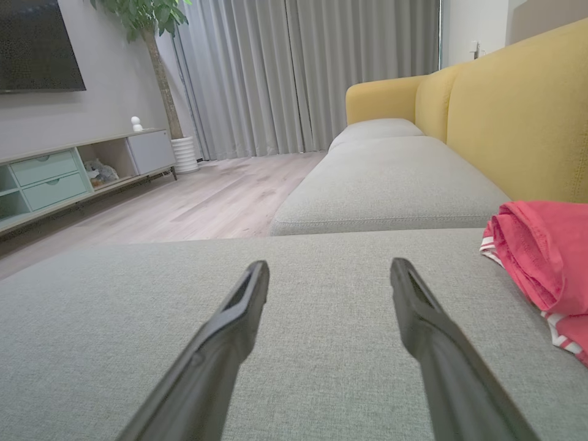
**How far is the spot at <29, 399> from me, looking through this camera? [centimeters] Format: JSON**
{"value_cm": 25}

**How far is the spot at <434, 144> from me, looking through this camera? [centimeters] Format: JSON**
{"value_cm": 119}

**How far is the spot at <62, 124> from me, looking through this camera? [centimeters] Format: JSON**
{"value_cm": 245}

